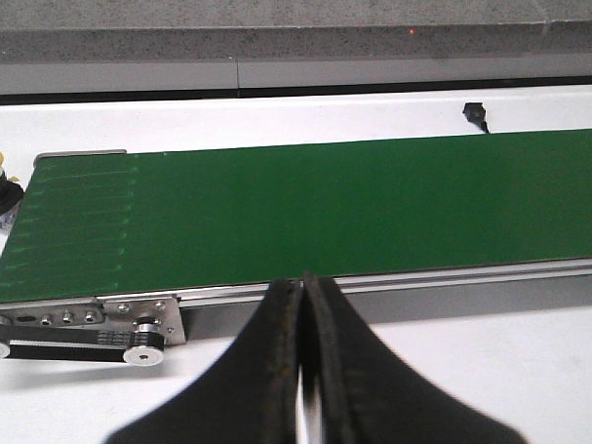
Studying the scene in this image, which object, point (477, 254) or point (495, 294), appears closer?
point (477, 254)

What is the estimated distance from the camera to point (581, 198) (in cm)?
40.2

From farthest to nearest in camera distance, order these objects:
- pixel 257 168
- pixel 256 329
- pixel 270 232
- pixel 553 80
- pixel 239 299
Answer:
pixel 553 80 → pixel 257 168 → pixel 270 232 → pixel 239 299 → pixel 256 329

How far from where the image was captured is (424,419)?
0.207 ft

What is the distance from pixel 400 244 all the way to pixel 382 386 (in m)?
0.302

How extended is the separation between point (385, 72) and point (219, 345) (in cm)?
39.9

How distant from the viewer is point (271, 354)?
8.2 cm

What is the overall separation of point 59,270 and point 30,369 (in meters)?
0.086

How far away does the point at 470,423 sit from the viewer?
62 millimetres

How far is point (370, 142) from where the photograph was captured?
1.454 ft

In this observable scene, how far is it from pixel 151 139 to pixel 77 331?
27.5 centimetres

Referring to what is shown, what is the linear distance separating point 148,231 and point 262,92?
30.2cm

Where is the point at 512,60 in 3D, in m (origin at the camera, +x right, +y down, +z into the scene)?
(0.275, -0.206, 0.601)

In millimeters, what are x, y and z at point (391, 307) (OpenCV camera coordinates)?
(82, 73, 412)

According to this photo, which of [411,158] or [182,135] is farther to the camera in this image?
[182,135]

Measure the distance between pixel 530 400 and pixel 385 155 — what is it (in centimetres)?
22.4

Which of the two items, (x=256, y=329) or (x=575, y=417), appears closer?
(x=256, y=329)

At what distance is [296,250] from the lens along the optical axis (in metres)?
0.361

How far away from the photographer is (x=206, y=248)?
36.0 cm

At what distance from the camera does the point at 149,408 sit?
0.354 m

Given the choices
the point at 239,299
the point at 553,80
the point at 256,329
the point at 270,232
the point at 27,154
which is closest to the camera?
the point at 256,329

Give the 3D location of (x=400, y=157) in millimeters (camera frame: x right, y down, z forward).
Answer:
(95, -58, 431)

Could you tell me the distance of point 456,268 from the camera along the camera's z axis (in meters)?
0.354
